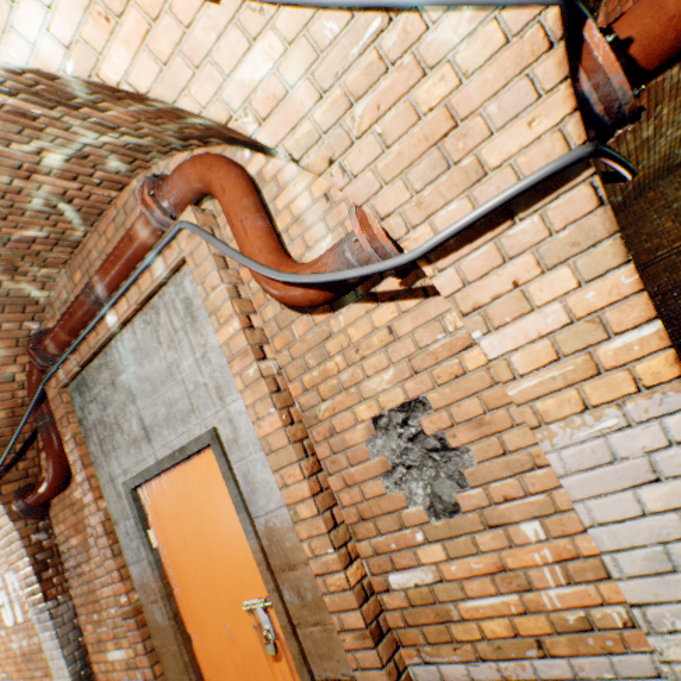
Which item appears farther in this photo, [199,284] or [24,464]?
[24,464]

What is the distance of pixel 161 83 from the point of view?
174 cm

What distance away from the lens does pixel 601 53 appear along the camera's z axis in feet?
4.46

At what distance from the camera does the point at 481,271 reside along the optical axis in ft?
5.24

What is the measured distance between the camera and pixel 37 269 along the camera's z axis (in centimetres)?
363

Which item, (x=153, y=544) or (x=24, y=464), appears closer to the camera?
(x=153, y=544)

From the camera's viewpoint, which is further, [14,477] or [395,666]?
[14,477]

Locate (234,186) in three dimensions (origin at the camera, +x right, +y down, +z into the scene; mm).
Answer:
(-552, -783, 2361)

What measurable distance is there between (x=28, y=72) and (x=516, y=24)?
1.79 m

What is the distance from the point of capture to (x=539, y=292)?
4.97 feet

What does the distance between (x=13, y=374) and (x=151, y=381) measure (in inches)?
79.4

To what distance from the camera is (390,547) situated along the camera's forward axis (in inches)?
85.3

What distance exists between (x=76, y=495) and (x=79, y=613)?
1269 millimetres

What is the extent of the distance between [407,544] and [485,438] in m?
0.69

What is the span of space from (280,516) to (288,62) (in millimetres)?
2137

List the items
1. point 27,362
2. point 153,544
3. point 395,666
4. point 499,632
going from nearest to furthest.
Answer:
point 499,632, point 395,666, point 153,544, point 27,362

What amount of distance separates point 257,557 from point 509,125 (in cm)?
245

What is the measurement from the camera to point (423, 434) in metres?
2.04

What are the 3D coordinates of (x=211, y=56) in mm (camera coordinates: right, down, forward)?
(-458, -997, 1651)

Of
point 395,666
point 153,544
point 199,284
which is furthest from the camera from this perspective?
point 153,544

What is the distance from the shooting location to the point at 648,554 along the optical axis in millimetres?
1409

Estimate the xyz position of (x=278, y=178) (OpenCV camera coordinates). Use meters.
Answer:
(-0.33, -0.84, 2.42)

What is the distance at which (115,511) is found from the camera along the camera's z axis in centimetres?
348
